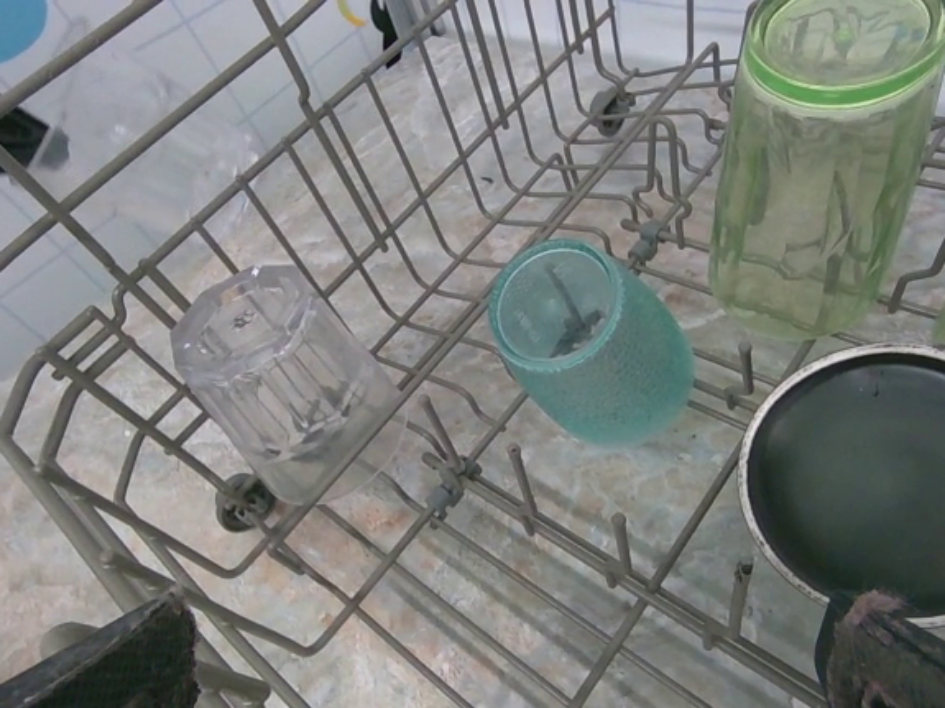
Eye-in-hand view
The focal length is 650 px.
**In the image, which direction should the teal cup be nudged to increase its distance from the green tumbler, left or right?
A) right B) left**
B

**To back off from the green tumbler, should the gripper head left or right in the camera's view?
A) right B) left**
B

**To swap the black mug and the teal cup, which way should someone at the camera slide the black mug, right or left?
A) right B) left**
B

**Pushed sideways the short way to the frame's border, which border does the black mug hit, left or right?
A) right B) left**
A

